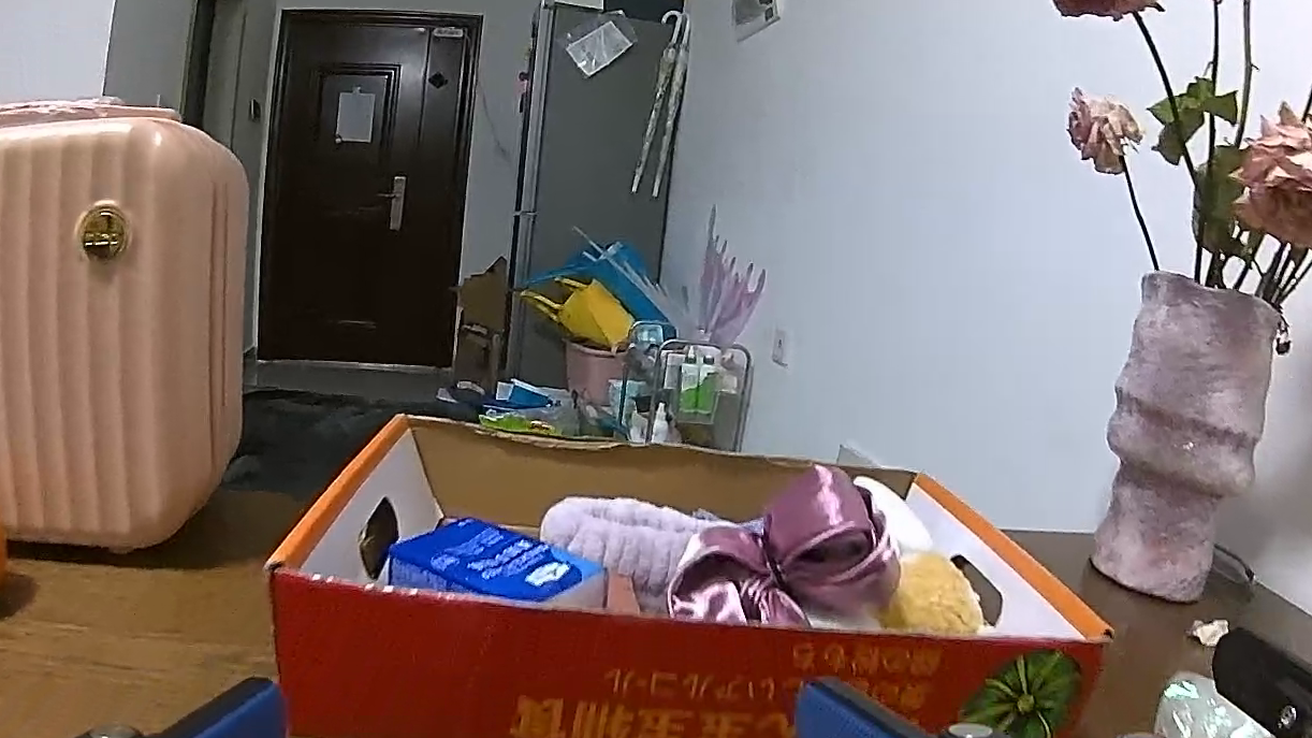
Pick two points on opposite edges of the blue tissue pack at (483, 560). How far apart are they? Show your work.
Physical size ≈ 8.6 cm
Endpoints: (390, 547), (604, 577)
Apparent size = √((604 - 390)² + (577 - 547)²) = 216 px
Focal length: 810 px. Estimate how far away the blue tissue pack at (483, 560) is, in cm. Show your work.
Distance from the camera = focal length × physical size / apparent size = 810 × 8.6 / 216 = 32.2 cm
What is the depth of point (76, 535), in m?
0.382
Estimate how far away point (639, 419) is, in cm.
215.7
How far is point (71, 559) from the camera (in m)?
0.393
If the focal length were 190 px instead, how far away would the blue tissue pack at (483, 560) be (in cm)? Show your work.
Distance from the camera = focal length × physical size / apparent size = 190 × 8.6 / 216 = 7.6 cm
